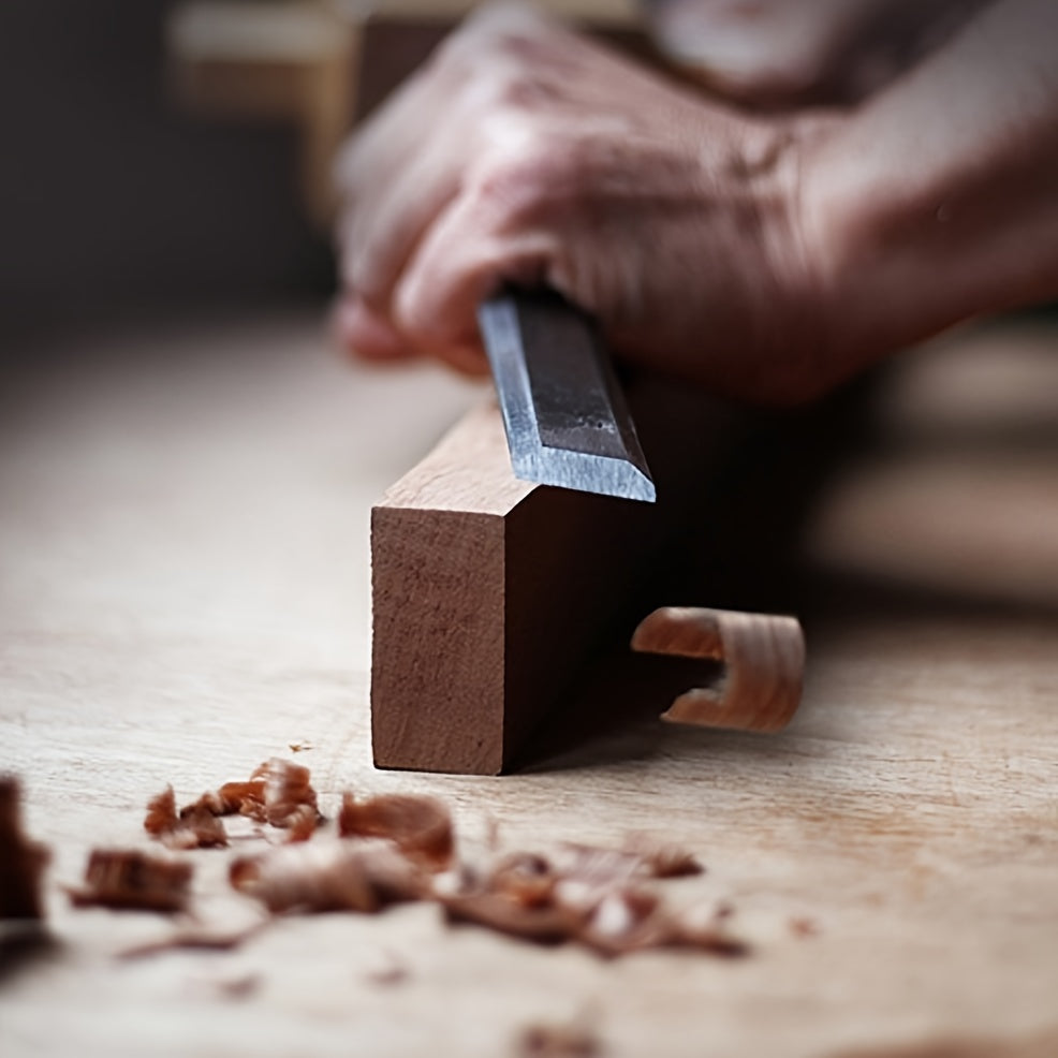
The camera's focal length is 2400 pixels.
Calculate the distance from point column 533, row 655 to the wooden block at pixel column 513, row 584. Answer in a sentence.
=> From point column 533, row 655 to the wooden block at pixel column 513, row 584 it is 2.1 centimetres.
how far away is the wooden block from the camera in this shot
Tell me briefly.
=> The wooden block is at a depth of 42.0 centimetres.
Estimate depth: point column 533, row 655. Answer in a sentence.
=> Relative to the camera, point column 533, row 655 sits at a depth of 43.7 centimetres.
